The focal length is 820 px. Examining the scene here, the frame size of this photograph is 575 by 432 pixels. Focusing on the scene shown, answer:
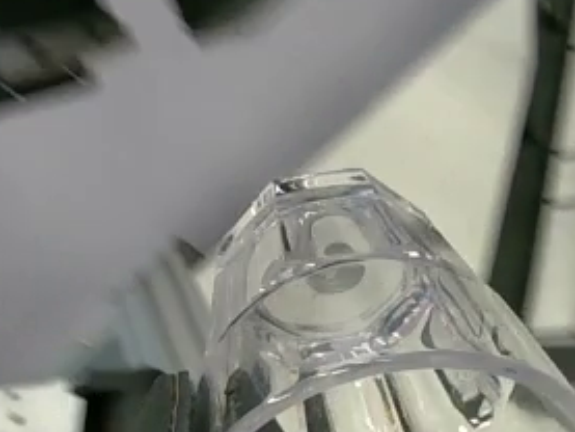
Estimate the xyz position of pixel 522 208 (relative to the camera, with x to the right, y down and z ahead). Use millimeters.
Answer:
(136, -3, 490)

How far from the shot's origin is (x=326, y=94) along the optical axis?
744mm

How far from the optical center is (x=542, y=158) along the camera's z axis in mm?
514

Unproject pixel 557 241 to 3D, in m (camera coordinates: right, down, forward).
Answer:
(0.164, 0.017, 0.513)

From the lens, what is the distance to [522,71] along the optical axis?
63.9 centimetres

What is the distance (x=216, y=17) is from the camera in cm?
22.2

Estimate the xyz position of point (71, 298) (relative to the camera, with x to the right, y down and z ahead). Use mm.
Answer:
(-207, 79, 768)

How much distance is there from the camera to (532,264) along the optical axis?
48.5 cm

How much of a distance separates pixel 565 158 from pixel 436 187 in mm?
107

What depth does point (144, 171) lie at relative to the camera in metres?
0.722

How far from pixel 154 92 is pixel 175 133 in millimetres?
44

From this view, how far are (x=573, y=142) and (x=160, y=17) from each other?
323mm

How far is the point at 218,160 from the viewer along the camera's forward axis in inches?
29.26

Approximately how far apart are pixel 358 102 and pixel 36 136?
0.936 feet

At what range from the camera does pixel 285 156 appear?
2.508 feet

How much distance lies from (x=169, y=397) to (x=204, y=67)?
586mm

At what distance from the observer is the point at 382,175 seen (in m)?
0.666
